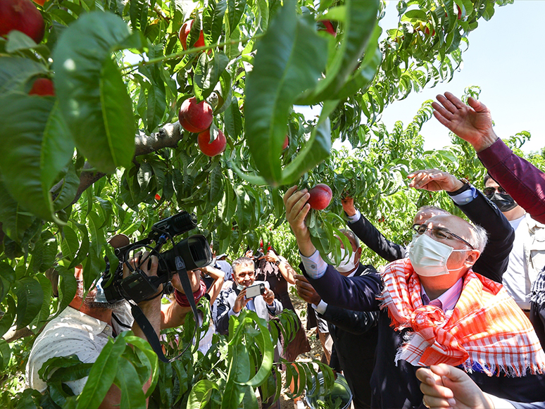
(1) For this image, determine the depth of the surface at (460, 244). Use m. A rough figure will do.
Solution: 1.19 m.
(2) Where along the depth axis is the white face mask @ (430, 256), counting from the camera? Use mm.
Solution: 1192 mm.
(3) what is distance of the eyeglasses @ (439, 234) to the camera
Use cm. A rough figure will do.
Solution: 123 cm.
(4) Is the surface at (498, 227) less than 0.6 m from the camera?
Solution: No.
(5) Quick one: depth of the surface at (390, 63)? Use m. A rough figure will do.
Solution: 1.01 m.
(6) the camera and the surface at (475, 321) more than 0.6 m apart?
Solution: Yes.
